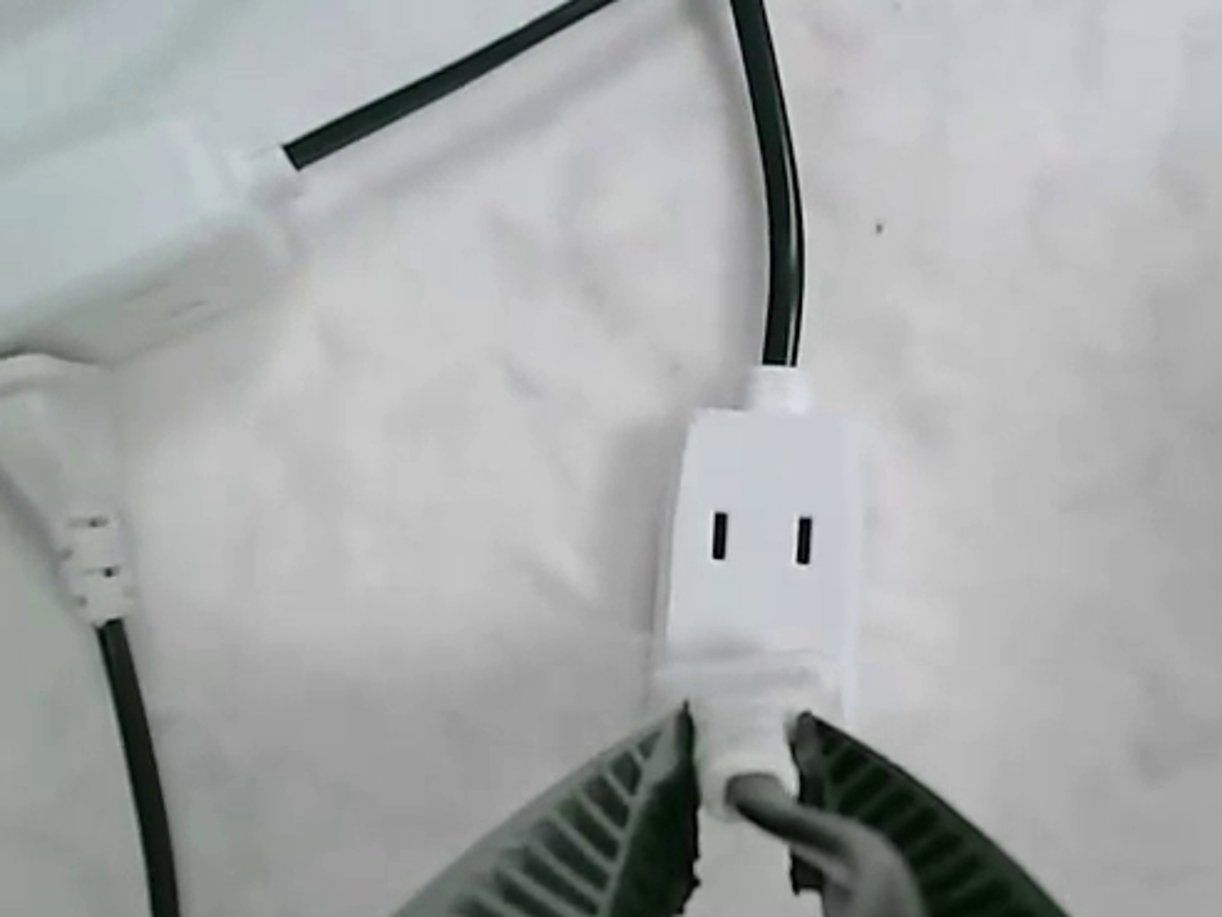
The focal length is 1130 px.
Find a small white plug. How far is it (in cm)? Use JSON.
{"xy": [50, 421], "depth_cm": 16.9}
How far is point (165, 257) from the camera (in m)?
0.17
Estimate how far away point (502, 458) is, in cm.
17.3
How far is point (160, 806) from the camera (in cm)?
17.6
